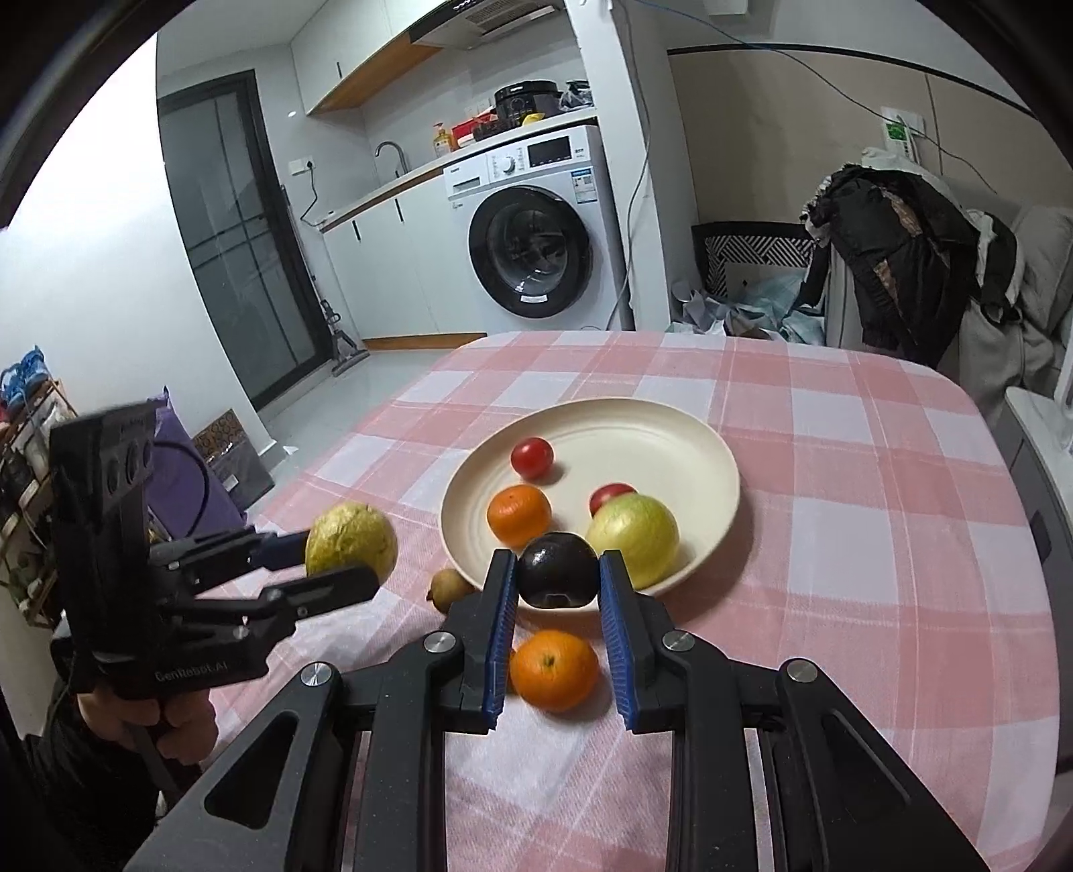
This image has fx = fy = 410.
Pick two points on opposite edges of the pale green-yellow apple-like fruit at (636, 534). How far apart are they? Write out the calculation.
Real size ≈ 4.8 cm
Opposite edges: (603, 504), (672, 567)
Size in the image = sqrt((672 - 603)^2 + (567 - 504)^2) = 93 px
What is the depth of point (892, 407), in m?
0.281
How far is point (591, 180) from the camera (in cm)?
96.9
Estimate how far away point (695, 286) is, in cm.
140.6
